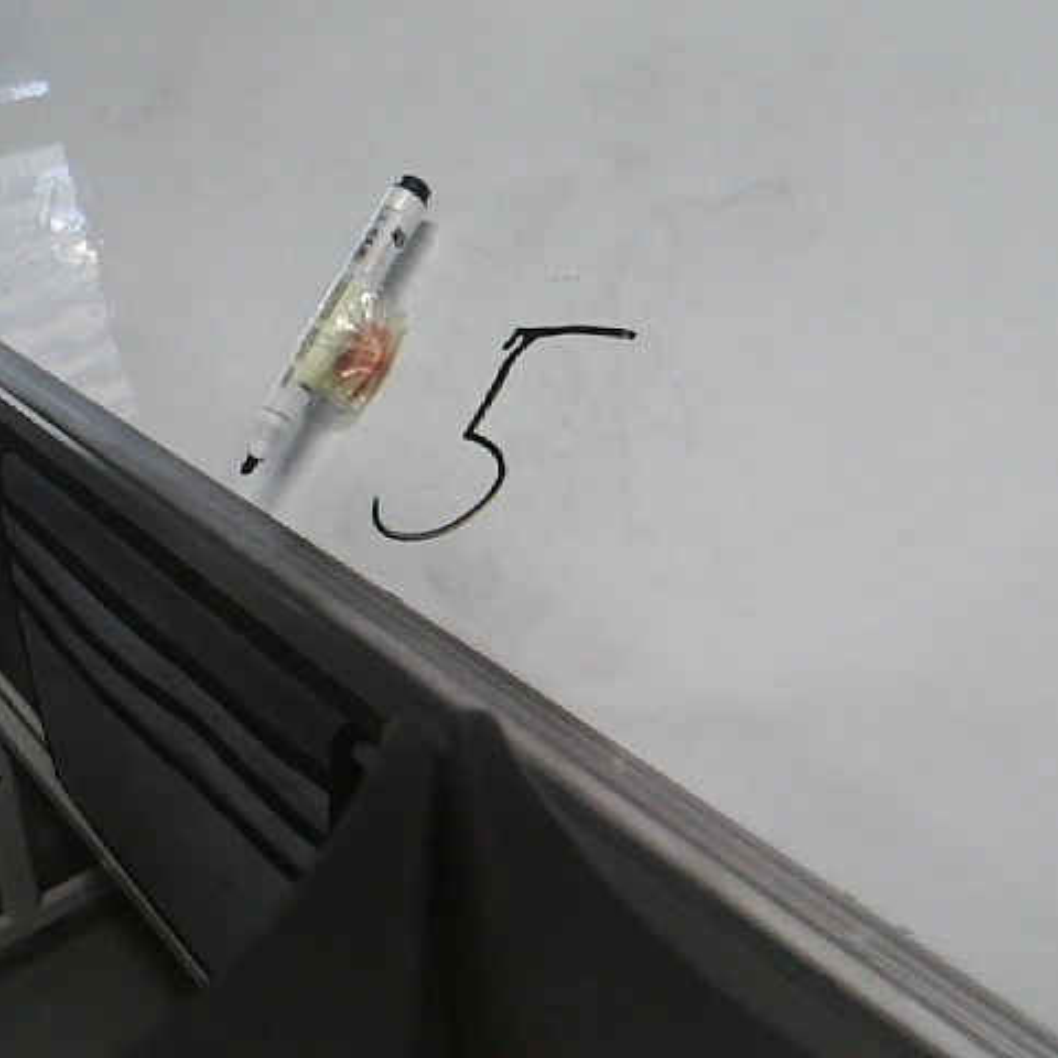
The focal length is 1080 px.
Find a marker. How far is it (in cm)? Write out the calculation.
Position in the image: (397, 219)
Endpoints: (245, 475), (420, 179)
Apparent size = sqrt((420 - 245)^2 + (475 - 179)^2) = 344 px
Real size ≈ 13.4 cm
Depth = focal length * real size / apparent size = 1080 * 13.4 / 344 = 42.1 cm
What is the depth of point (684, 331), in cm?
34.2
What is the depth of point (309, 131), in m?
0.50
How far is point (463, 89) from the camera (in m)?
0.45
